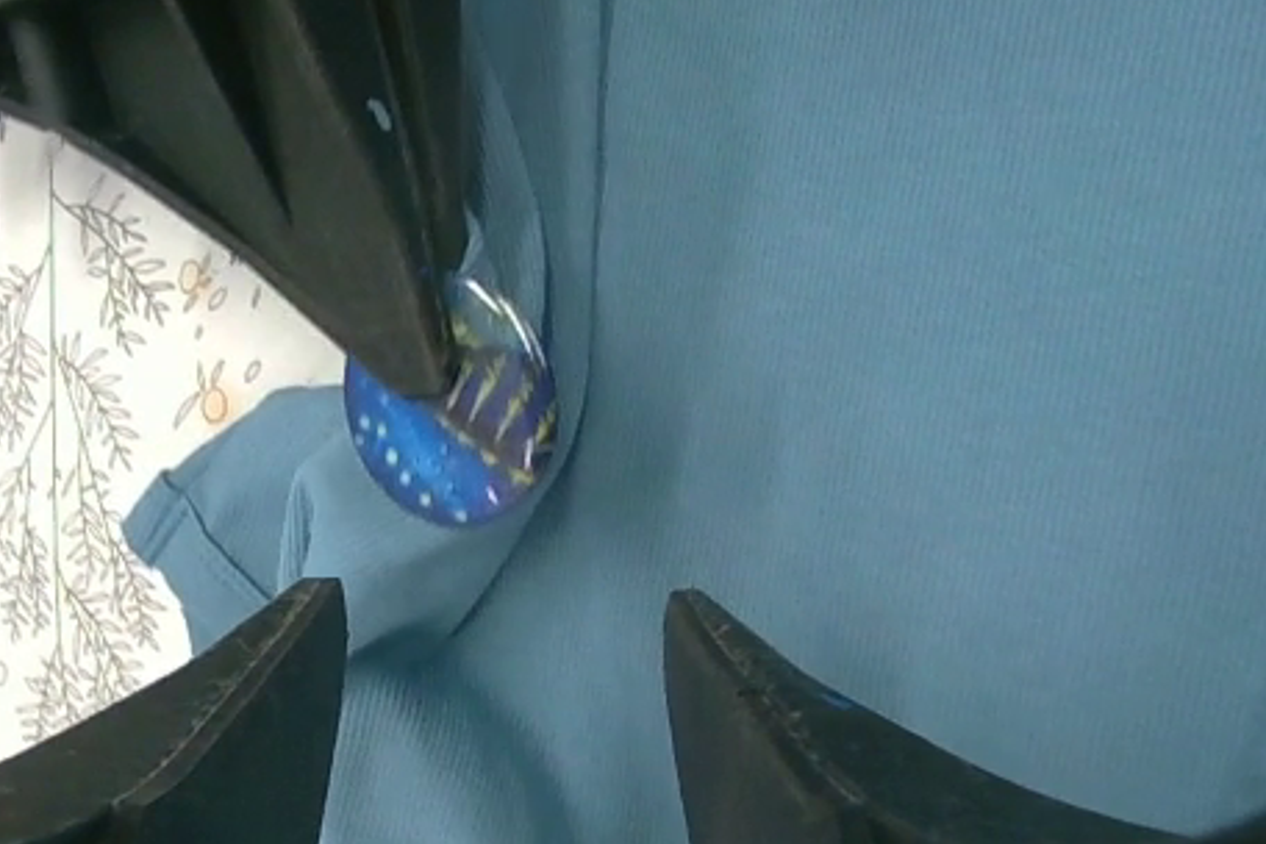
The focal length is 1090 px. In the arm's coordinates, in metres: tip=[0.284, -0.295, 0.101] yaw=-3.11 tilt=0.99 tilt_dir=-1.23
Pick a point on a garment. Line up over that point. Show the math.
Garment: at (950, 181)
Going straight down, the gripper lands at: (669, 580)
Error right in the picture ≈ 0.054 m
Error up in the picture ≈ 0.073 m
Picture right, in the arm's axes = (cos(yaw), sin(yaw)) = (cos(-3.11), sin(-3.11)) = (-1.000, -0.032)
Picture up, in the arm's axes = (-sin(yaw), cos(yaw)) = (0.032, -1.000)
Move = error right × picture right + error up × picture up = 0.054 × (-1.000, -0.032) + 0.073 × (0.032, -1.000) = (-0.052, -0.075) m
New position = tip + move = (0.284, -0.295) + (-0.052, -0.075) = (0.232, -0.370) m
Length of the move = √((-0.052)² + (-0.075)²) = 0.091 m
Lined up to begin with (within 0.02 m)? 0.091 ≥ 0.02, so no
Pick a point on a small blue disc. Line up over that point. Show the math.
Small blue disc: at (462, 453)
Going straight down, the gripper lands at: (669, 580)
Error right in the picture ≈ -0.019 m
Error up in the picture ≈ 0.023 m
Picture right, in the arm's axes = (cos(yaw), sin(yaw)) = (cos(-3.11), sin(-3.11)) = (-1.000, -0.032)
Picture up, in the arm's axes = (-sin(yaw), cos(yaw)) = (0.032, -1.000)
Move = error right × picture right + error up × picture up = -0.019 × (-1.000, -0.032) + 0.023 × (0.032, -1.000) = (0.020, -0.022) m
New position = tip + move = (0.284, -0.295) + (0.020, -0.022) = (0.304, -0.317) m
Length of the move = √(0.020² + (-0.022)²) = 0.030 m
Lined up to begin with (within 0.02 m)? 0.030 ≥ 0.02, so no
